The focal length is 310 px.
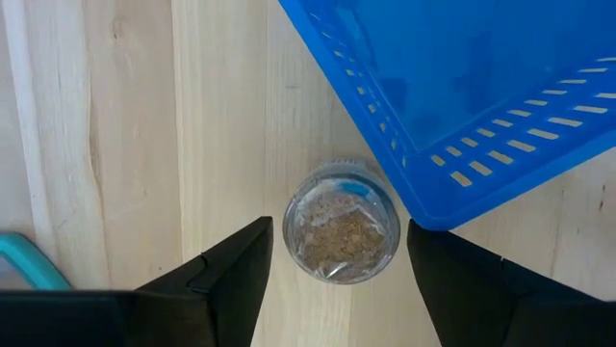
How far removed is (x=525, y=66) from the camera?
0.130 metres

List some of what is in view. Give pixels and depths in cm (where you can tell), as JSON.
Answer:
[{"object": "bright blue slotted basket", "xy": [500, 87], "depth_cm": 13.3}, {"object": "pale wood counter", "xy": [125, 145], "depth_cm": 16.4}, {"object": "clear jar", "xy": [342, 234]}]

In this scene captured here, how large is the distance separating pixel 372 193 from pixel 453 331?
4.2cm

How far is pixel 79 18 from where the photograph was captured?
0.156 metres

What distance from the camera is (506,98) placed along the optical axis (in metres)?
0.133

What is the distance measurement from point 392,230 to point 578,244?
4.24 inches

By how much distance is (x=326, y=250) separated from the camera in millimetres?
97

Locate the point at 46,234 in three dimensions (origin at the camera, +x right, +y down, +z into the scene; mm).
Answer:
(-156, 34, 182)

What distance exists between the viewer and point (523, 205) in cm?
14.2

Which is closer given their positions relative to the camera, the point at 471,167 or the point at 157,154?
the point at 471,167

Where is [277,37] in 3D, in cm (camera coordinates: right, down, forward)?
(-1.5, -6.4, 14.3)

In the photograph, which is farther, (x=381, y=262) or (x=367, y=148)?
(x=367, y=148)

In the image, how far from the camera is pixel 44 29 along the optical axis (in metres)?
0.159

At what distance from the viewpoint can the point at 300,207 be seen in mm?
98

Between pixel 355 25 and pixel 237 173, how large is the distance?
0.291 feet

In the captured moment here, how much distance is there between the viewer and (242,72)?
0.488 feet

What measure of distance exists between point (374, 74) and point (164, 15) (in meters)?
0.105

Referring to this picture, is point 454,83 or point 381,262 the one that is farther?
point 454,83
